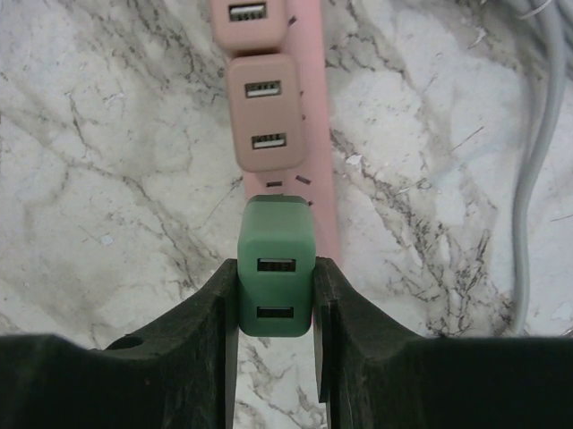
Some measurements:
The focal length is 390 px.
From where the picture was taken, the surface at (x=11, y=260) is about 9.0 inches away.
Of the pair the surface at (x=23, y=210) and the surface at (x=267, y=87), the one farther out is the surface at (x=23, y=210).
The distance from the surface at (x=23, y=210) to the surface at (x=267, y=87) is 6.7 inches.
The camera is separated from the surface at (x=524, y=68) by 8.0 inches.
